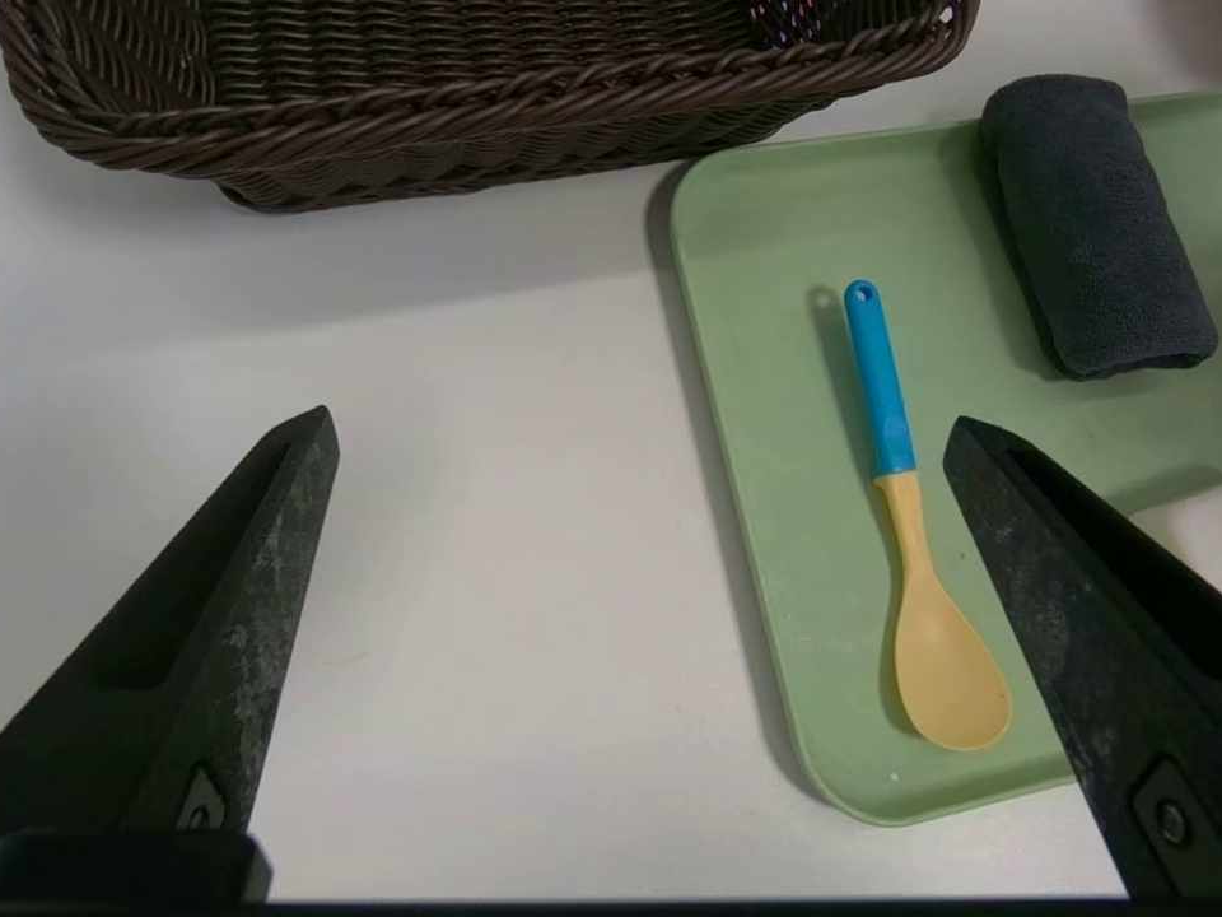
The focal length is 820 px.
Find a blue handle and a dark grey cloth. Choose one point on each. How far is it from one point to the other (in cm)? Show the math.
Blue handle: at (862, 301), depth ≈ 32.0 cm
Dark grey cloth: at (1116, 297), depth ≈ 30.6 cm
Offset across the image ≈ 9.2 cm
Depth offset = 32.0 − 30.6 = 1.4 cm
Total distance = √(offset across the image² + depth offset²) = √(9.2² + 1.4²) = 9.3 cm
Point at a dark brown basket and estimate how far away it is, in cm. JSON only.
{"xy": [330, 103], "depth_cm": 23.4}
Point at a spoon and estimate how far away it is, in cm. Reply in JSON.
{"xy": [947, 673], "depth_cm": 30.2}
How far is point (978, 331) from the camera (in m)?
0.343
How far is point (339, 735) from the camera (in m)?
0.286
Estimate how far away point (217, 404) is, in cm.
31.0
